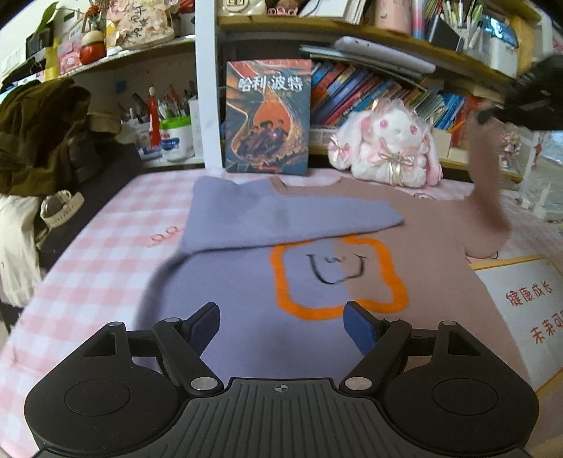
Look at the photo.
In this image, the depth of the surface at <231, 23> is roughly 0.374 meters.
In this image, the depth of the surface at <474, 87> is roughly 0.482 meters.
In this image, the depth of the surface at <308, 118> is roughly 0.451 meters.
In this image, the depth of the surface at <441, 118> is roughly 0.554 meters.
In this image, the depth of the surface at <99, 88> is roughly 0.557 meters.
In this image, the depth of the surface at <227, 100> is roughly 0.452 meters.
